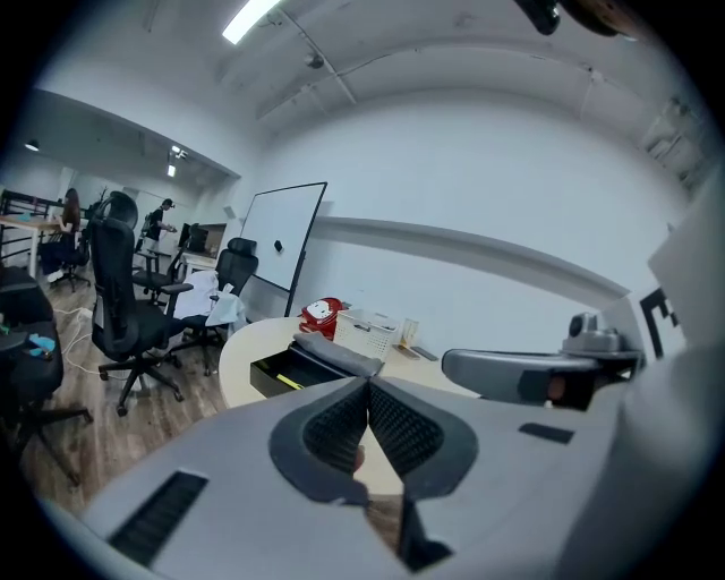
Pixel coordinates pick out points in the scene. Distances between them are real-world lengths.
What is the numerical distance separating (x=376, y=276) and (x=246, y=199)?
2.470 meters

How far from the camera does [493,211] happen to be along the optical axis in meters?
0.783

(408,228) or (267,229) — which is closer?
(408,228)

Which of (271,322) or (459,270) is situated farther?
(459,270)

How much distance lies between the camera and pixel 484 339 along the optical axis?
34.31 inches

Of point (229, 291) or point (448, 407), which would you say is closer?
point (448, 407)

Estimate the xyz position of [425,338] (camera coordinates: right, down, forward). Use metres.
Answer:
(0.389, 0.307, 1.026)

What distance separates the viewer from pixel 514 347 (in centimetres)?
78.3

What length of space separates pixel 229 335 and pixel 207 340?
1.180ft

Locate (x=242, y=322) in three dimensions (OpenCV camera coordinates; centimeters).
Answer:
(-101.3, 27.4, 124.9)

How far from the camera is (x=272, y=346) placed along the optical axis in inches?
20.76

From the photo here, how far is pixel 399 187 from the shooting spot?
1.050m

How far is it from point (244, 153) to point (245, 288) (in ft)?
6.841

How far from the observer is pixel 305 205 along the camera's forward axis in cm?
123.6

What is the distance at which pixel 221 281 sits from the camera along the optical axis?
134.4 centimetres

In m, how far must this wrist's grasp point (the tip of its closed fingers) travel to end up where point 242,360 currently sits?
0.452

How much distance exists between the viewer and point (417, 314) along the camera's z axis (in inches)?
41.83

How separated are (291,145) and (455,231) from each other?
93.22 inches

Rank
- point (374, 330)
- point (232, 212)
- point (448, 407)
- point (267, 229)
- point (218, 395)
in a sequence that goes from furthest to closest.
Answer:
1. point (232, 212)
2. point (267, 229)
3. point (218, 395)
4. point (374, 330)
5. point (448, 407)

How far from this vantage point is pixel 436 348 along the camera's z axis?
0.989 m

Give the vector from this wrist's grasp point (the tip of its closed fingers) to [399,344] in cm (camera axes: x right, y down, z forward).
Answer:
(19.5, 26.5, 83.6)

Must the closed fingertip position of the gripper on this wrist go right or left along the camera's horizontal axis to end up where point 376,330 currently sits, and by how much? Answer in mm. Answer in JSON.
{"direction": "right", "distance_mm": 40}

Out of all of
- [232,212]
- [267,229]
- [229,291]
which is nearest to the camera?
[229,291]

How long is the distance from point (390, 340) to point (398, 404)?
579mm

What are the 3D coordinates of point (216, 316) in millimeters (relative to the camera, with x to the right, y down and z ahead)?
(-1054, 194, 999)

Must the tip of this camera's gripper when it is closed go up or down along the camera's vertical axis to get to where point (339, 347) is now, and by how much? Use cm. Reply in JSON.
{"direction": "down", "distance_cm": 11.7}

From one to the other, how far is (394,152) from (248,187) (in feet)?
7.674
